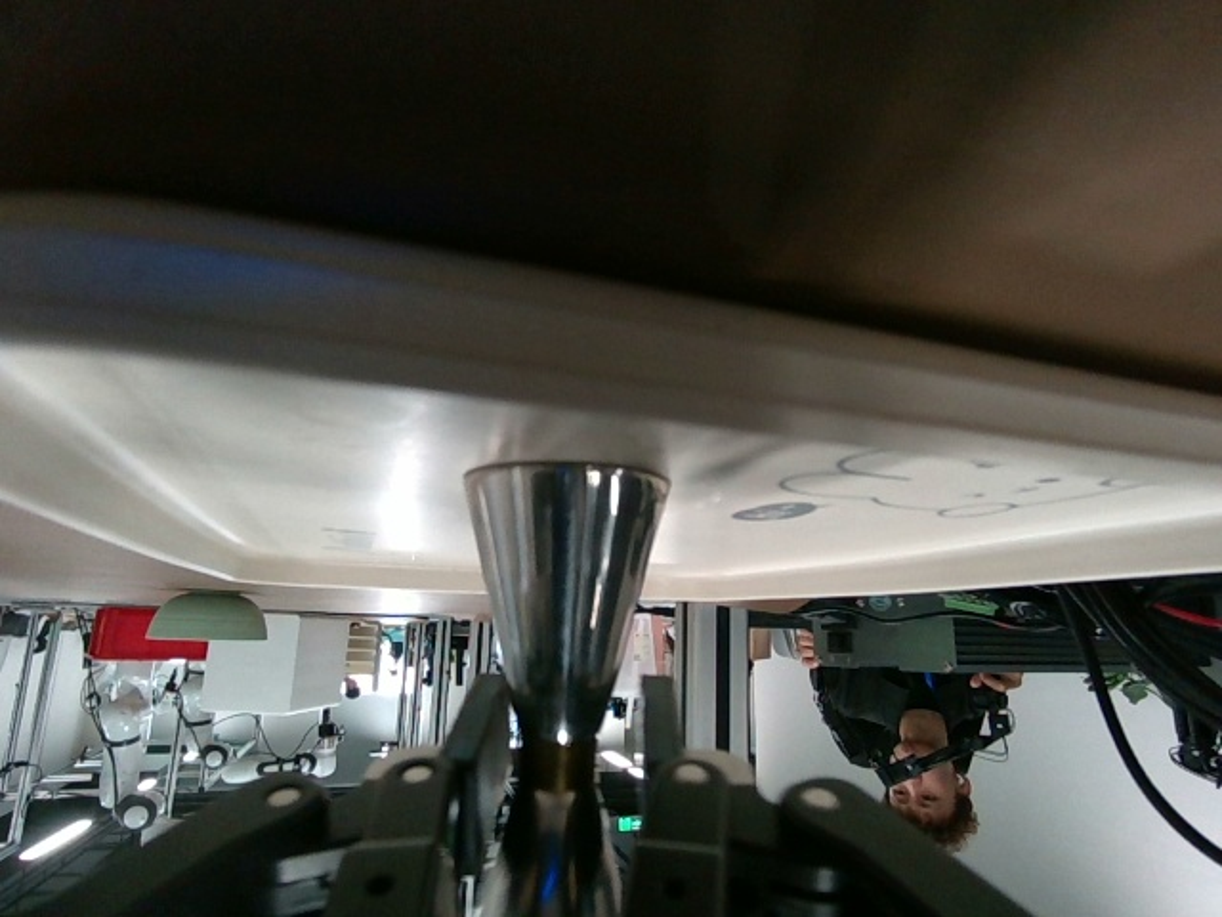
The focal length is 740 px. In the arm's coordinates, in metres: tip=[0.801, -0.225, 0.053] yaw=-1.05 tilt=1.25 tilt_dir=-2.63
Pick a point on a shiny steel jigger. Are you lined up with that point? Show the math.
Shiny steel jigger: pixel (566, 530)
Going straight down, the gripper lands at: (574, 532)
Error right in the image ~ 0.003 m
Error up in the image ~ 0.049 m
Image right, in the arm's axes = (cos(yaw), sin(yaw)) = (cos(-1.05), sin(-1.05)) = (0.498, -0.867)
Image up, in the arm's axes = (-sin(yaw), cos(yaw)) = (0.867, 0.498)
Move = error right * image right + error up * image up = 0.003 * (0.498, -0.867) + 0.049 * (0.867, 0.498) = (0.044, 0.022) m
New position = tip + move = (0.801, -0.225) + (0.044, 0.022) = (0.845, -0.203) m
Distance to move = sqrt(0.044**2 + 0.022**2) = 0.049 m
Lined up (within 0.02 m)? 0.049 >= 0.02, so no
